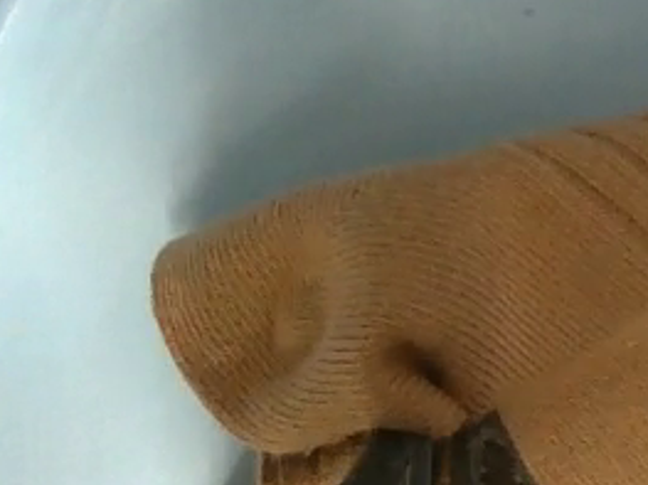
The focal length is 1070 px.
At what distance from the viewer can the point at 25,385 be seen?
0.166 m

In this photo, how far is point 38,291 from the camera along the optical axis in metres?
0.160

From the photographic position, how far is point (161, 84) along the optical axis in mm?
146

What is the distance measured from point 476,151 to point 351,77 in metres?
0.020

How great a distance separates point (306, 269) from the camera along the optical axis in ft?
0.437

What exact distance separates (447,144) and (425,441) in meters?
0.042

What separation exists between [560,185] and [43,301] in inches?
3.05

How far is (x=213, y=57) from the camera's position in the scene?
0.471 ft

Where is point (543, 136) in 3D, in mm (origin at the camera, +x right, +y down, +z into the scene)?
(28, -13, 134)

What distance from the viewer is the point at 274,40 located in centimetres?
14.1

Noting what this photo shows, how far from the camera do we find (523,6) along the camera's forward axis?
0.442ft

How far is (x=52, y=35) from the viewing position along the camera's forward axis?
146mm

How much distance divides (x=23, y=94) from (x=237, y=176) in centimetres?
3.1

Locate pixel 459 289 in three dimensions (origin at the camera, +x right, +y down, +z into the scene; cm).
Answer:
(1.7, 0.6, 12.9)

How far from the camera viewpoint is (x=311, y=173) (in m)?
0.147

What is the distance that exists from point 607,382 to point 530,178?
2.8 cm

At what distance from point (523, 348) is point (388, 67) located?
0.133 feet

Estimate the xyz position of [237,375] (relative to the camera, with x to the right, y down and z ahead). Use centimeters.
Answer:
(-1.1, 1.7, 13.7)
